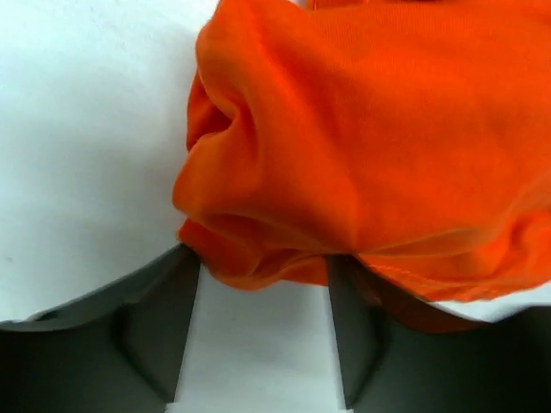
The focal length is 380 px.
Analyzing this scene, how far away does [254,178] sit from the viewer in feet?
0.355

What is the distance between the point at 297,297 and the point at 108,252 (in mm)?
79

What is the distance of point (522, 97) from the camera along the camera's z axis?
0.110 m

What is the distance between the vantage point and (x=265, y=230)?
4.84 inches

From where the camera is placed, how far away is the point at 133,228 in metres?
0.144

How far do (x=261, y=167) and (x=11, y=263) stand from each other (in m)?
0.108

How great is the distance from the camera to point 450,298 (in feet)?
0.554

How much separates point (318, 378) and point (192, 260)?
0.089 meters

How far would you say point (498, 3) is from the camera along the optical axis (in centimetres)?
11.3

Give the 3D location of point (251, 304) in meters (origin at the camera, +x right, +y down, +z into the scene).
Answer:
(-0.010, 0.042, 0.161)

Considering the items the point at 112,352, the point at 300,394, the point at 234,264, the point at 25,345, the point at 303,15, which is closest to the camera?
the point at 25,345

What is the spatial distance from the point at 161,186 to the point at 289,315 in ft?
0.255

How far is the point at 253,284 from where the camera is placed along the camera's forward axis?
0.145 meters

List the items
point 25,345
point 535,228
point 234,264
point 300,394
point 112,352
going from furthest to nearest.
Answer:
point 300,394 → point 535,228 → point 234,264 → point 112,352 → point 25,345

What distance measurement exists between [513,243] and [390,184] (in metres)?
0.080

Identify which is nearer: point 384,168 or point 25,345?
point 25,345

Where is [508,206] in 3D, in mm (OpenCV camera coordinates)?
(77, 0, 123)

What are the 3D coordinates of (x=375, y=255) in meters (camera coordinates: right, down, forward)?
(0.035, 0.017, 0.132)

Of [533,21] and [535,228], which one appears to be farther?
[535,228]

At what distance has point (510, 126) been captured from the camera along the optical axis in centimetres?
11.3

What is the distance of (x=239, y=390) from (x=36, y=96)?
0.481 feet

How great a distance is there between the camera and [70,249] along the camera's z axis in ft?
0.469
